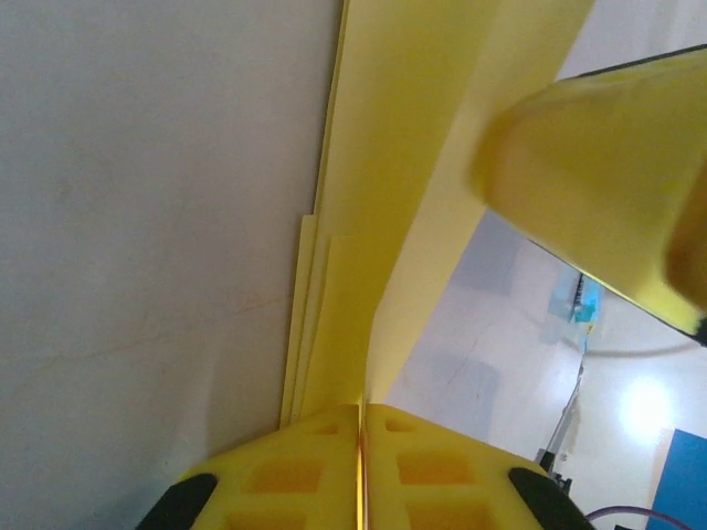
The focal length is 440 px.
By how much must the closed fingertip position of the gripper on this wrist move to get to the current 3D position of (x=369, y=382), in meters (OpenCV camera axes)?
(0.002, -0.007, 0.009)

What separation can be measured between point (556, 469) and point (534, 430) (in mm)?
228

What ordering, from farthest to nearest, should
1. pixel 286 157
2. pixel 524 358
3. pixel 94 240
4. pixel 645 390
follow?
pixel 645 390 > pixel 524 358 > pixel 286 157 > pixel 94 240

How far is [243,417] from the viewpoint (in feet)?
0.237

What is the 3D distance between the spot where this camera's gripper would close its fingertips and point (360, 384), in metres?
0.009

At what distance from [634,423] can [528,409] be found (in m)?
0.418

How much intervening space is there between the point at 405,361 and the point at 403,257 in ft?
0.115

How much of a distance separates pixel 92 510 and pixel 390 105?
0.256ft

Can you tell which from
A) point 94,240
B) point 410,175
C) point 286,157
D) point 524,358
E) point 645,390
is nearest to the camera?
point 94,240

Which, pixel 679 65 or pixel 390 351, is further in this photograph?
pixel 390 351

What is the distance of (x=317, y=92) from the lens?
0.070 meters

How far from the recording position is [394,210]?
9.2 cm

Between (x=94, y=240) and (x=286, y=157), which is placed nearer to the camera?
(x=94, y=240)

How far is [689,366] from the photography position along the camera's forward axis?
1.845ft

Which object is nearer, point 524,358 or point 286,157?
point 286,157

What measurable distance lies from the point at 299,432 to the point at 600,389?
2.245 feet

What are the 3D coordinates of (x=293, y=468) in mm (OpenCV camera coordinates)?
(-10, 33, 70)

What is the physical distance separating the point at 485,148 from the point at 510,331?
5.22 inches

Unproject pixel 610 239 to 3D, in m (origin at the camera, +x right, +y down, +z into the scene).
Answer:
(0.043, -0.004, 0.073)

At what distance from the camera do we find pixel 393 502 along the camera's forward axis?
5.6 centimetres

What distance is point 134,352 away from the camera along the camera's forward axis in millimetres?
54

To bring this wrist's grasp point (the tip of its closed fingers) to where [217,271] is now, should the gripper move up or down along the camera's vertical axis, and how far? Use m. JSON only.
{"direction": "up", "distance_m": 0.034}

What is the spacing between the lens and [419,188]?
9.7cm

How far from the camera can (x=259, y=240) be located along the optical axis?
6.7 cm

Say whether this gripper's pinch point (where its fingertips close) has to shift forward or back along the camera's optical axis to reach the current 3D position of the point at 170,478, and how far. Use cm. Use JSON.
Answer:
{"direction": "back", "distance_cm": 3.1}

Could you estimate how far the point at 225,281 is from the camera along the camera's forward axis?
6.3 cm

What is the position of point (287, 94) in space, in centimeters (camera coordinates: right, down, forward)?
(-1.0, -2.6, 6.5)
